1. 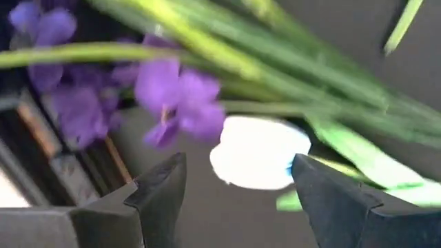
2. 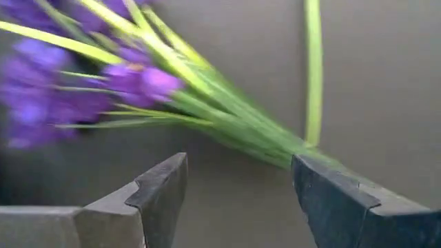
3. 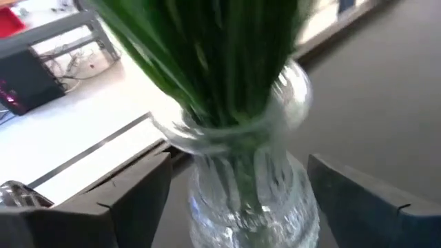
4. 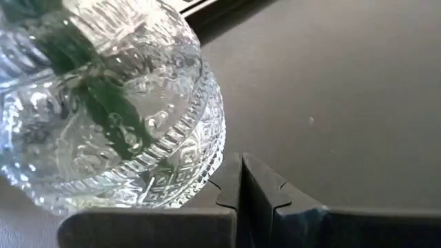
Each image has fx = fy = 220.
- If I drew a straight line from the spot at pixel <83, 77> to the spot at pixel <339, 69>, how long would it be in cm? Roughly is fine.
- It's about 13 centimetres.
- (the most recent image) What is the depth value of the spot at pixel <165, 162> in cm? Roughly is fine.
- Estimated at 9 centimetres.
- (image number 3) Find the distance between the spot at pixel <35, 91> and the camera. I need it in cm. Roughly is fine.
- 222 centimetres from the camera.
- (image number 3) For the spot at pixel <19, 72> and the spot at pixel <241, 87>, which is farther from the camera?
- Farther: the spot at pixel <19, 72>
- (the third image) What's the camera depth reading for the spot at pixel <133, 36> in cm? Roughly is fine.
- It's about 7 centimetres away.
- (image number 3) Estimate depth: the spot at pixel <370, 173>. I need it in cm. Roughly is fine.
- Somewhere near 18 centimetres.
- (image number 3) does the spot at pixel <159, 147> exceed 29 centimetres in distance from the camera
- no
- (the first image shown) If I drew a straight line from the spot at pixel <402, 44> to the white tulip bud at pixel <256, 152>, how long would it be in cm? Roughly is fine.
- approx 8 centimetres
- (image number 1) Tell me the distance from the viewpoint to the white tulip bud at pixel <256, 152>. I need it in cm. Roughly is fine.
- I'd estimate 10 centimetres.
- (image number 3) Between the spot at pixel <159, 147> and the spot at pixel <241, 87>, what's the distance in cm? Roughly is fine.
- Around 16 centimetres.
